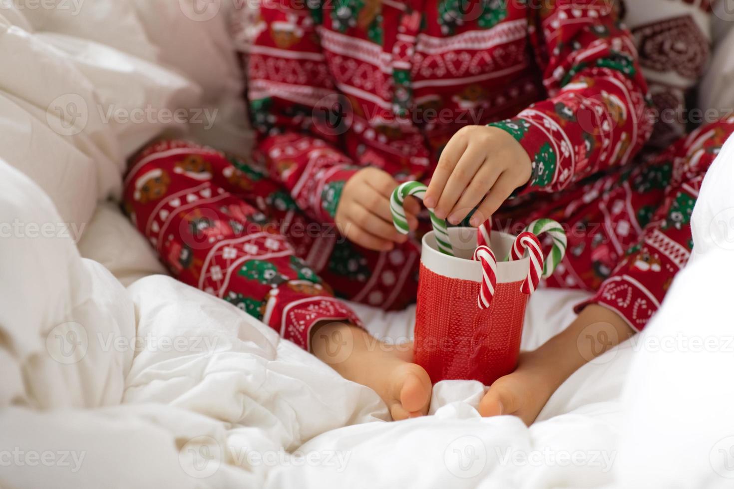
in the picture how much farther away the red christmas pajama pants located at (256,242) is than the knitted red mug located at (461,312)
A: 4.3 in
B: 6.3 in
B

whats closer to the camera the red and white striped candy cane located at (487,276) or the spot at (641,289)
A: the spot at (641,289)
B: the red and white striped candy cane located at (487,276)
B

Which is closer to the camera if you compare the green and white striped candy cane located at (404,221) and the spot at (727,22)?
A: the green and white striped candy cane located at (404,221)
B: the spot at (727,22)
A

